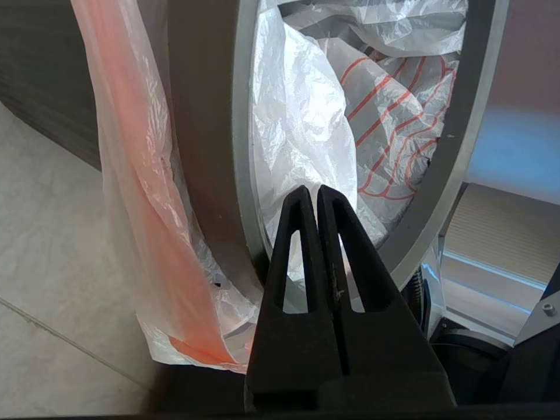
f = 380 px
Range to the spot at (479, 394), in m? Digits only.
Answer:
0.364
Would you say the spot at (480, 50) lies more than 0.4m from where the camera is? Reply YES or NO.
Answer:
NO
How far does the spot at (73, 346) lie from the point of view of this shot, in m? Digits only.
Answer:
0.403
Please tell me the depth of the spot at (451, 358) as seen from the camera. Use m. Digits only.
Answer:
0.406
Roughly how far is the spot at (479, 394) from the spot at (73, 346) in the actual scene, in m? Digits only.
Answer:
0.420
